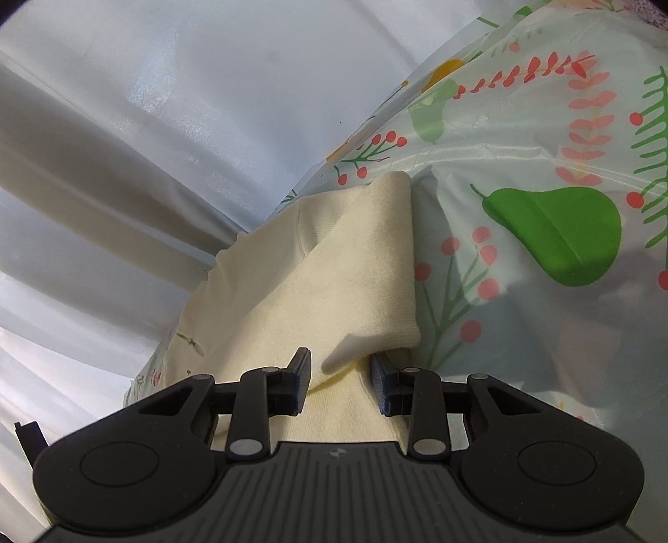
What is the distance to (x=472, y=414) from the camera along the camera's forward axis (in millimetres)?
76

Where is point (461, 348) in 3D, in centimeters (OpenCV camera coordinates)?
(6.2, 3.2, 14.4)

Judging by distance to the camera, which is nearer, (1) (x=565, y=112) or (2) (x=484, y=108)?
(1) (x=565, y=112)

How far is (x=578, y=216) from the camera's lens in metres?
0.120

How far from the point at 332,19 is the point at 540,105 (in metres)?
0.259

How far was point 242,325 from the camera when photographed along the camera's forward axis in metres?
0.295

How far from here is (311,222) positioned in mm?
288

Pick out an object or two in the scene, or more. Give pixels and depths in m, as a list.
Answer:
- tablecloth (521, 146): 0.158 m
- green pear (555, 233): 0.128 m

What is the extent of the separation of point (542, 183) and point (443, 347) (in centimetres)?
10.8

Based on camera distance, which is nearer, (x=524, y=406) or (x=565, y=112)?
(x=524, y=406)

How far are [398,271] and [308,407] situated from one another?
10.5cm

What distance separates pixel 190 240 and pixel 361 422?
1.295 ft

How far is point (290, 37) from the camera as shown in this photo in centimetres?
27.5

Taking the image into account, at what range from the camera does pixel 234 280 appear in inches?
14.14

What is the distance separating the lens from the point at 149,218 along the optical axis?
38.8cm

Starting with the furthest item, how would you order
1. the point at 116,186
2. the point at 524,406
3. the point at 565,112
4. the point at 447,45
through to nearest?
1. the point at 116,186
2. the point at 447,45
3. the point at 565,112
4. the point at 524,406

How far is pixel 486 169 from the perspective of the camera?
17.4 cm

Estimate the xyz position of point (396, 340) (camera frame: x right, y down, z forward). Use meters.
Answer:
(0.026, 0.025, 0.135)
